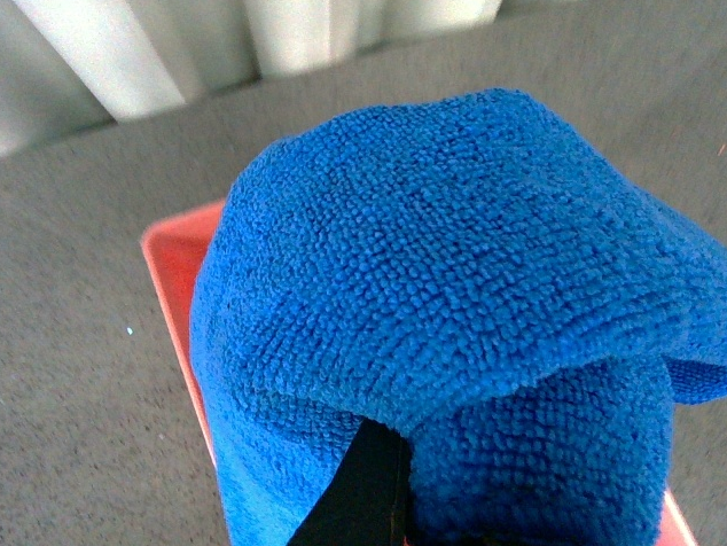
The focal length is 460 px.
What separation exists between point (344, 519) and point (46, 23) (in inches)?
15.14

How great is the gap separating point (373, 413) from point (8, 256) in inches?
17.45

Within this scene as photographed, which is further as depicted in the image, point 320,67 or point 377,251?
point 320,67

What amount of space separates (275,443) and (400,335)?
0.123 feet

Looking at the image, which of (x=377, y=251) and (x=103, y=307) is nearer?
(x=377, y=251)

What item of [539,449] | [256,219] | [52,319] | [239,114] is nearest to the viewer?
[539,449]

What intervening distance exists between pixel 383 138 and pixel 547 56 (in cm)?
46.4

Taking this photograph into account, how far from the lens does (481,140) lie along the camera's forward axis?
0.09 metres

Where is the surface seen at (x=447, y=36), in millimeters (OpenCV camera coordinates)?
(86, -242, 465)

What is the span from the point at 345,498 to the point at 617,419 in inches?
1.64

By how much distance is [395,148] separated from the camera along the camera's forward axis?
0.290 feet

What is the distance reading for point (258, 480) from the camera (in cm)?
10.2

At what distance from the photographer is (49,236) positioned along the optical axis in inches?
15.53

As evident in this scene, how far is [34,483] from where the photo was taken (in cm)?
34.5

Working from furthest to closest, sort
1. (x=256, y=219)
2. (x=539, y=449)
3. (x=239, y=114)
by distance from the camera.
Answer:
(x=239, y=114) → (x=256, y=219) → (x=539, y=449)

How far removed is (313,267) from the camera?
0.08m

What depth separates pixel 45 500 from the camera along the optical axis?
34.3cm

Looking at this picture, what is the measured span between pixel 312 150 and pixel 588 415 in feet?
0.23

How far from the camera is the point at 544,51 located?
0.47 meters

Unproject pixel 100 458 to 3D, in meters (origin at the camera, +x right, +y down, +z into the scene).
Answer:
(-0.206, 0.145, 0.352)

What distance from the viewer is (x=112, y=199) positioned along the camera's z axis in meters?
0.41

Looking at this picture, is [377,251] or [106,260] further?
[106,260]

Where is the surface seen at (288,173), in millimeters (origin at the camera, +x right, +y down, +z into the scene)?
(-15, -20, 93)
